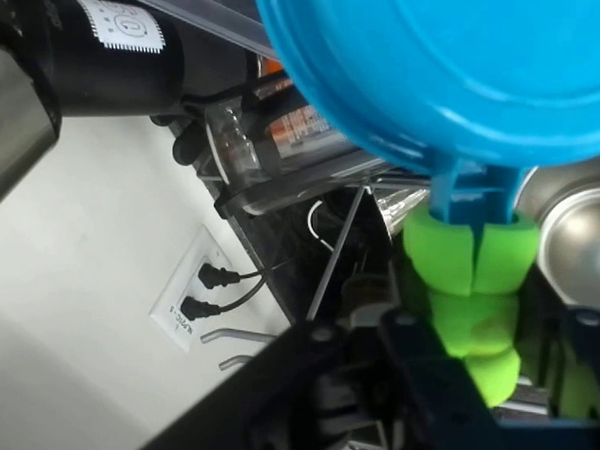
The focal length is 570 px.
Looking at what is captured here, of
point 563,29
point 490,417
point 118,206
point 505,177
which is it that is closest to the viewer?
point 490,417

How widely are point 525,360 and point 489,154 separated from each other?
6.4 cm

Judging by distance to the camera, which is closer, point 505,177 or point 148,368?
point 505,177

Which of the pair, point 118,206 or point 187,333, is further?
point 187,333

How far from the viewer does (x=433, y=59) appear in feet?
0.35

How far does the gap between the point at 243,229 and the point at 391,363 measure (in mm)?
589

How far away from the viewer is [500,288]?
0.14 meters

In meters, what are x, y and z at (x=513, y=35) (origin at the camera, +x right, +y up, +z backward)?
(0.041, 0.036, -0.105)

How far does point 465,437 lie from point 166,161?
56.4 centimetres

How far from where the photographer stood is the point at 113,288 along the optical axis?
556 millimetres

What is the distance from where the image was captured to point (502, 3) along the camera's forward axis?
10.4 cm

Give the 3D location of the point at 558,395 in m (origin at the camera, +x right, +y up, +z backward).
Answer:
(0.059, -0.039, -0.124)

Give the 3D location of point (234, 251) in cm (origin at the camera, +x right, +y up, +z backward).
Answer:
(-8.0, -3.4, -72.4)

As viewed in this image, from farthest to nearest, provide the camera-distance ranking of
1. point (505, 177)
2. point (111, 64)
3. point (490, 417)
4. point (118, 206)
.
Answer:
point (118, 206)
point (111, 64)
point (505, 177)
point (490, 417)

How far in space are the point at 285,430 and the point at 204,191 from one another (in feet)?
1.92

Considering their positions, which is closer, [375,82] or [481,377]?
[375,82]

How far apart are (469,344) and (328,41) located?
0.09m

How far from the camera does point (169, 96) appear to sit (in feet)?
1.40

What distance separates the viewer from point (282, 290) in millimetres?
799

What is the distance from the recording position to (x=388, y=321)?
12.5 cm

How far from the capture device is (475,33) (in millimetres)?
105

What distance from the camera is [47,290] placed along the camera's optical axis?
0.49 m

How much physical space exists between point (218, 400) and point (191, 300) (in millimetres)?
560
